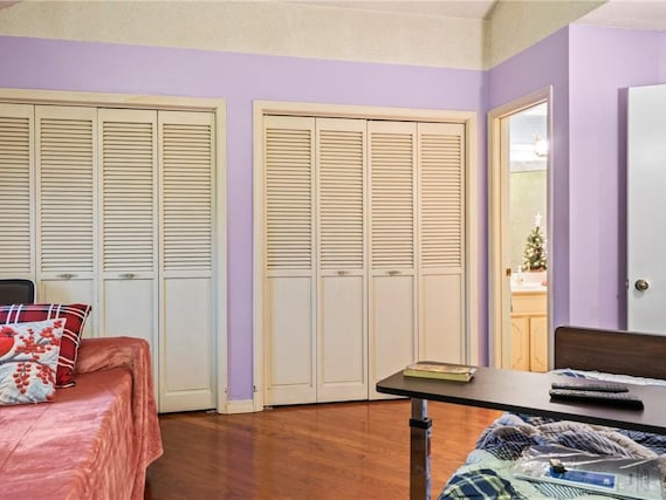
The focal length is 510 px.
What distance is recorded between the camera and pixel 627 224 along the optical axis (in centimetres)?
294

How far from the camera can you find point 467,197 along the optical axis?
3866 mm

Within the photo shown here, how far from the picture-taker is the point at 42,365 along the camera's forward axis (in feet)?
6.37

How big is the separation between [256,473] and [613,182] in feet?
8.35

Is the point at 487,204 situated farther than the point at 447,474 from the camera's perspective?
Yes

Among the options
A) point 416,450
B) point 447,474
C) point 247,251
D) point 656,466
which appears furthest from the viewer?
point 247,251

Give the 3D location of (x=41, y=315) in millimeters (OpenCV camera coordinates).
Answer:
(-1259, 283, 2178)

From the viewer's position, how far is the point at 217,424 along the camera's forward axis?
3185 millimetres

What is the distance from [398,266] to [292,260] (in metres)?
0.79

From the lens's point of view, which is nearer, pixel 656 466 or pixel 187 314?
pixel 656 466

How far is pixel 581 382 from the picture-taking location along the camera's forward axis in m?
1.44

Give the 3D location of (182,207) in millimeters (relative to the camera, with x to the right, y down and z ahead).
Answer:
(-1015, -283, 3419)

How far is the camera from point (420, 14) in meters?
3.70

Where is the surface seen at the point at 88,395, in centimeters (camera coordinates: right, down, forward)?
(-93, 55, 192)

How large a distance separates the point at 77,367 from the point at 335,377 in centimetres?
187

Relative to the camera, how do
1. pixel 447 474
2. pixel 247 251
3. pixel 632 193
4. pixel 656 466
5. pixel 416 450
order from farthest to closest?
pixel 247 251
pixel 632 193
pixel 447 474
pixel 416 450
pixel 656 466

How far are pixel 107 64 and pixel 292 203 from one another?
4.86 ft

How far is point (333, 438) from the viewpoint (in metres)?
2.96

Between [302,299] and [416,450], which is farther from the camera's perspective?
[302,299]

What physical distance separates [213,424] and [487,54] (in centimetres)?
323

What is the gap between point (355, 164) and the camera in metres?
3.71

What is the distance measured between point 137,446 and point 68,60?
243 cm

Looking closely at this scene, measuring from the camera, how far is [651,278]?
2.91 metres
